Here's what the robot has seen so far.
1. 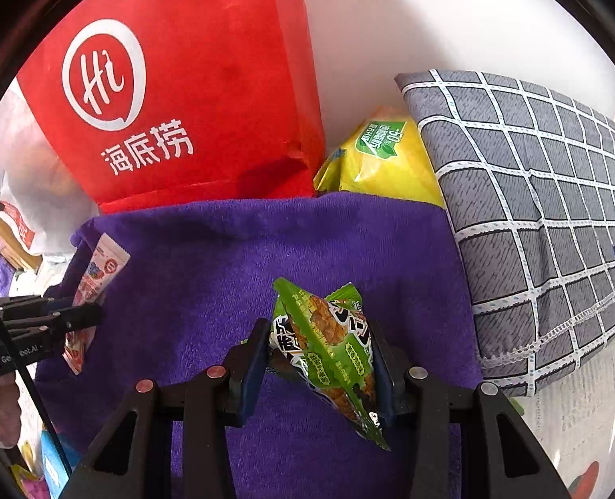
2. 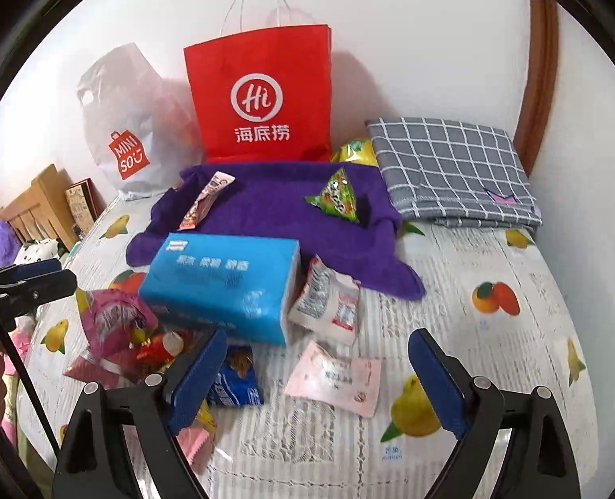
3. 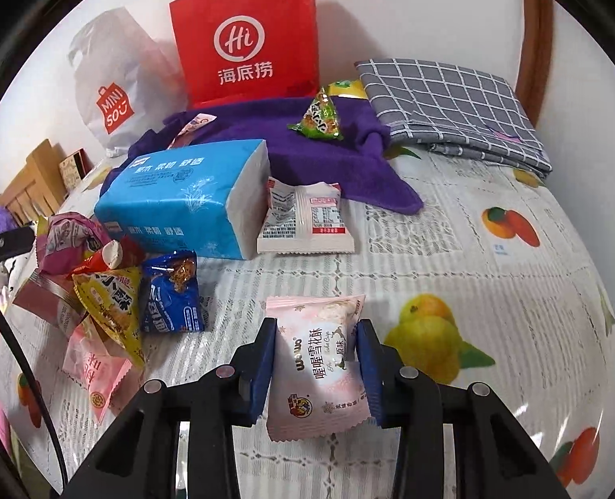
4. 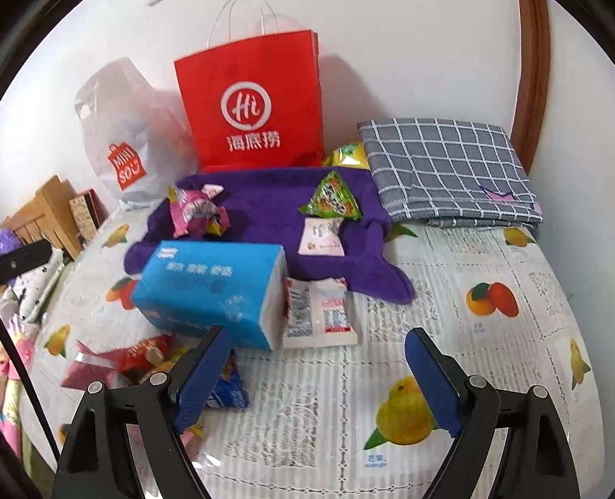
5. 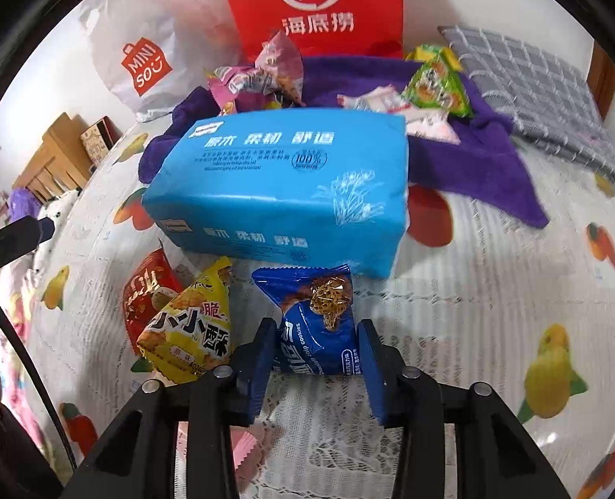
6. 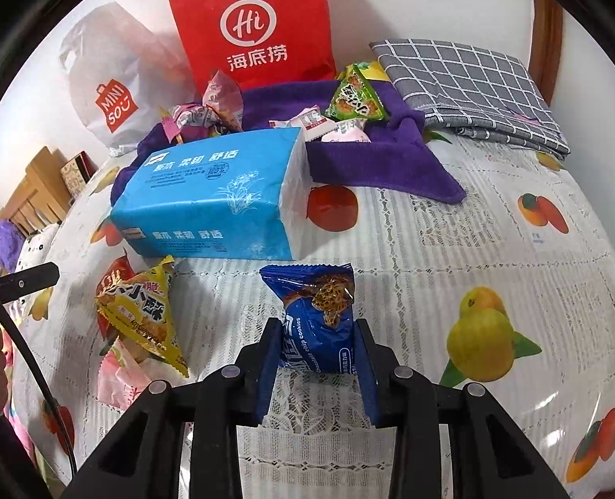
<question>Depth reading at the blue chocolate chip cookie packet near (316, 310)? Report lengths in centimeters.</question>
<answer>About 11.4 cm</answer>
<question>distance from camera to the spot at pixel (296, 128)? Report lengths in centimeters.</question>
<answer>About 16.9 cm</answer>
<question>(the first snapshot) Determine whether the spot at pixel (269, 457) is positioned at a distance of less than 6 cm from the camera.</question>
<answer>No</answer>
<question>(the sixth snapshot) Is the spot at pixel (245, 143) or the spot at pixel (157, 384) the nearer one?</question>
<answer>The spot at pixel (157, 384)</answer>
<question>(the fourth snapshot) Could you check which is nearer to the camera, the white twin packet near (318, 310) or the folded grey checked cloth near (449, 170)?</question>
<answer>The white twin packet</answer>
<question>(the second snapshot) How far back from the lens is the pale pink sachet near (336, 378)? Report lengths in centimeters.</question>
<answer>About 17.9 cm</answer>
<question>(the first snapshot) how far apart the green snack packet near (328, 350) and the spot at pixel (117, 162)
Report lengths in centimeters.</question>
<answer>About 19.5 cm</answer>
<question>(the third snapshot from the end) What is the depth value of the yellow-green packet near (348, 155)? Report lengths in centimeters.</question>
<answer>About 40.3 cm</answer>
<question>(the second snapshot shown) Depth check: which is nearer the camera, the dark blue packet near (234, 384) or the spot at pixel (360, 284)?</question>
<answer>The dark blue packet near (234, 384)</answer>
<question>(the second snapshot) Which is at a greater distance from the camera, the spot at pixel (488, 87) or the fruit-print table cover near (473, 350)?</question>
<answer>The spot at pixel (488, 87)</answer>
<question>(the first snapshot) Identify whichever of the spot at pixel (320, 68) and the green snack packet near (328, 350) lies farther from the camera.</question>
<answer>The spot at pixel (320, 68)</answer>
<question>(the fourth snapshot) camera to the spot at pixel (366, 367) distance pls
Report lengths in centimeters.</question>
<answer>About 19.8 cm</answer>
